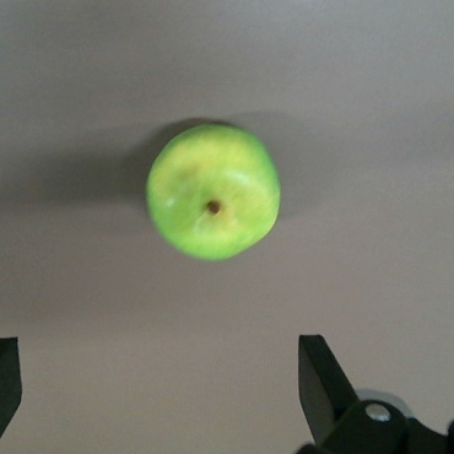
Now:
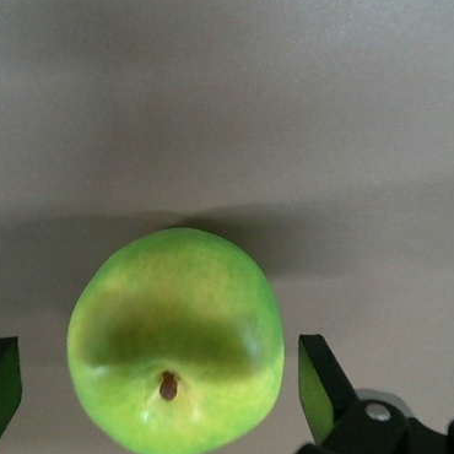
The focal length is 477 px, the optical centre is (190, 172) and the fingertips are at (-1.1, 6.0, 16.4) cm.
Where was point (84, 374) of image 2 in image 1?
[160, 205]
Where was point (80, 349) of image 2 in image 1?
[158, 189]
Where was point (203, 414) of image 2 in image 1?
[234, 221]
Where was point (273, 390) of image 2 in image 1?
[274, 209]
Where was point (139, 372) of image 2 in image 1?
[195, 199]
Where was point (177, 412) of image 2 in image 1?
[219, 222]
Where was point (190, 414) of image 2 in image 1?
[227, 222]
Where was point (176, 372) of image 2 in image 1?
[216, 200]
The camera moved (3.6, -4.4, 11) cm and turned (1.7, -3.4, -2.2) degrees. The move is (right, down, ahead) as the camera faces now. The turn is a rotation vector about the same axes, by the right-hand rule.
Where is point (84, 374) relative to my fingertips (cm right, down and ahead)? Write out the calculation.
In image 1: (160, 205)
Lens distortion: small
With the camera's turn undone = (160, 205) rotated by (-1.7, 3.4, 2.2) degrees = (187, 219)
Parallax in y = 219 - 374 = -155 px
Pixels from centre = 219 - 172 = 47 px
Depth = (focal length * move down - pixels from centre * move ahead) / parallax = (477 * (-4.4) - 47 * 11) / (-155) = (-2098.8 - 517) / (-155) = -2615.8 / (-155) = 16.9 cm
Right of the camera = (x - centre x) * depth / focal length = (84 - 190) * 16.9 / 477 = -3.8 cm
Down from the camera = (y - centre y) * depth / focal length = (374 - 172) * 16.9 / 477 = 7.2 cm
From the fingertips = (right, down, depth) - fingertips = (-3.8, 7.2, 16.9) - (-1.1, 6.0, 16.4) = (-2.7, 1.2, 0.5) cm
Between the fingers? maybe
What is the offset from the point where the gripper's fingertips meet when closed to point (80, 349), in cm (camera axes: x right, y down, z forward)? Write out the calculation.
In image 1: (158, 189)
Lens distortion: small
With the camera's turn undone = (158, 189) rotated by (-1.7, 3.4, 2.2) degrees = (185, 202)
Parallax in y = 202 - 349 = -147 px
Pixels from centre = 202 - 172 = 30 px
Depth = (focal length * move down - pixels from centre * move ahead) / parallax = (477 * (-4.4) - 30 * 11) / (-147) = (-2098.8 - 330) / (-147) = -2428.8 / (-147) = 16.5 cm
Right of the camera = (x - centre x) * depth / focal length = (80 - 190) * 16.5 / 477 = -3.8 cm
Down from the camera = (y - centre y) * depth / focal length = (349 - 172) * 16.5 / 477 = 6.1 cm
From the fingertips = (right, down, depth) - fingertips = (-3.8, 6.1, 16.5) - (-1.1, 6.0, 16.4) = (-2.7, 0.1, 0.1) cm
Between the fingers? maybe
